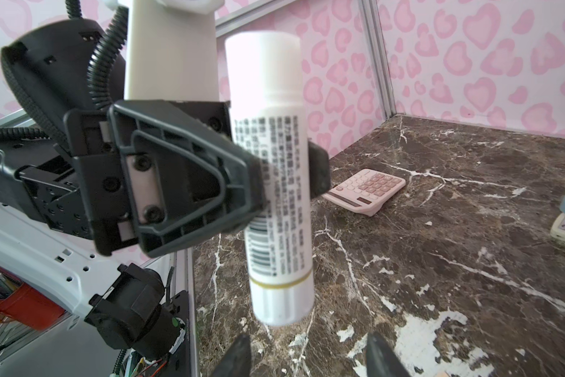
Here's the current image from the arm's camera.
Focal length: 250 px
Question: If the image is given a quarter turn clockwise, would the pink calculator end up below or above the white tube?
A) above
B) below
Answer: B

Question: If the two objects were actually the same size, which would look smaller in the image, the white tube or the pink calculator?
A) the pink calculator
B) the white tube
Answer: A

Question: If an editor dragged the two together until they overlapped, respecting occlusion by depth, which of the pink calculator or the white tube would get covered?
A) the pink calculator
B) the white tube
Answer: A

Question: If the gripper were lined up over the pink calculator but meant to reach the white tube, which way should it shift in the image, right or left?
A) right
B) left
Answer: B

